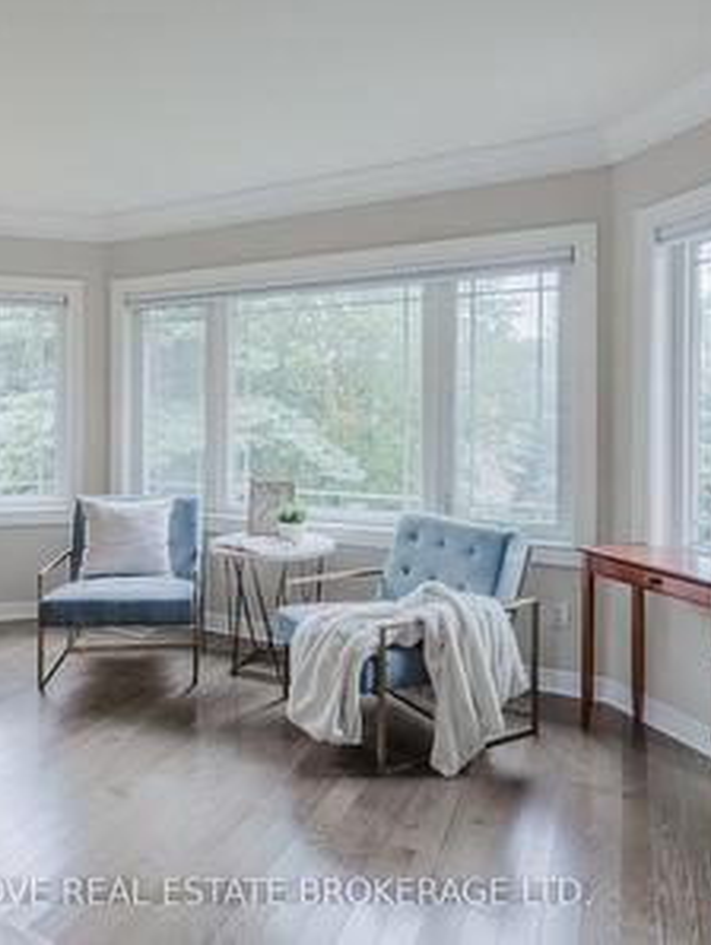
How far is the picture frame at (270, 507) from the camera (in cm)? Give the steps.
Edges: (270, 479), (270, 535)
Real span ≈ 28.1 cm
Apparent span = 535 − 479 = 56 px
Focal length ≈ 730 px
Distance from the camera = focal length × real span / apparent span = 730 × 28.1 / 56 = 366.3 cm
